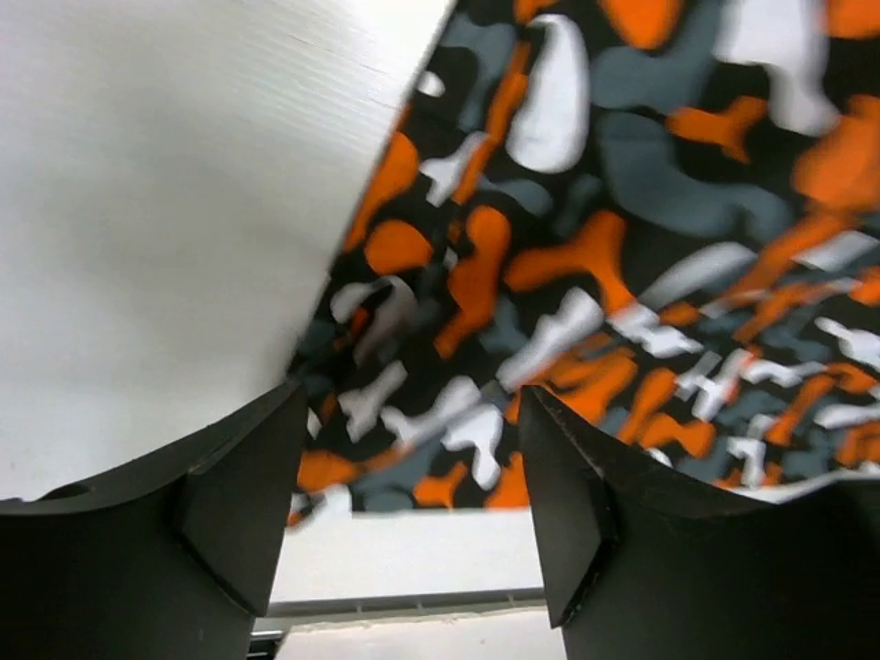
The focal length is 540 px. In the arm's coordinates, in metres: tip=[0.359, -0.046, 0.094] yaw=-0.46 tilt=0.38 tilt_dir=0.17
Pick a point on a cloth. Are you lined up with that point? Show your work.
Cloth: at (605, 234)
Where the gripper would land: (352, 254)
Offset right in the image: about 0.107 m
Offset up in the image: about -0.003 m
Image right, in the arm's axes = (cos(yaw), sin(yaw)) = (cos(-0.46), sin(-0.46)) = (0.896, -0.444)
Image up, in the arm's axes = (-sin(yaw), cos(yaw)) = (0.444, 0.896)
Move = offset right * image right + offset up * image up = 0.107 * (0.896, -0.444) + (-0.003) * (0.444, 0.896) = (0.095, -0.050) m
New position = tip + move = (0.359, -0.046) + (0.095, -0.050) = (0.454, -0.096) m
Length of the move = sqrt(0.095^2 + (-0.050)^2) = 0.107 m
Lined up (within 0.02 m)? 0.107 >= 0.02, so no
